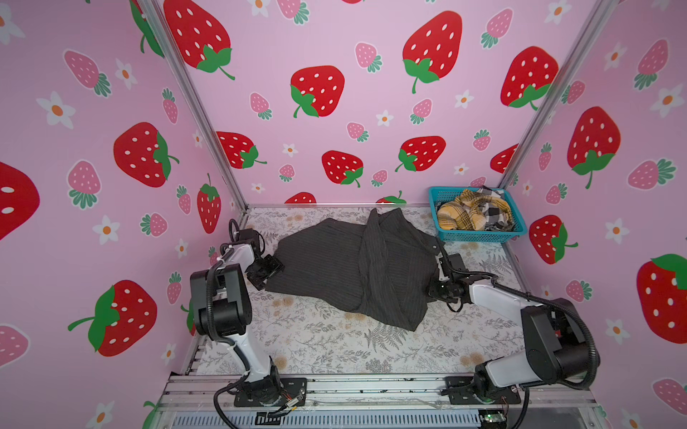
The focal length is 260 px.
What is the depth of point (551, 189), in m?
0.901
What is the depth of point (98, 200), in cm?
56.2
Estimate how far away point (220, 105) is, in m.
0.909
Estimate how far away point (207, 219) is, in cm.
97.5
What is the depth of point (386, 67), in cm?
83.2
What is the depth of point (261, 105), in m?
0.915
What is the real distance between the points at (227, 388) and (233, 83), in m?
0.882
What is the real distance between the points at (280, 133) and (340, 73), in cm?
31.3
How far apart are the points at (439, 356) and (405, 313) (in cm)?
16.3
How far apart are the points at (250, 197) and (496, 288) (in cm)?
107.1
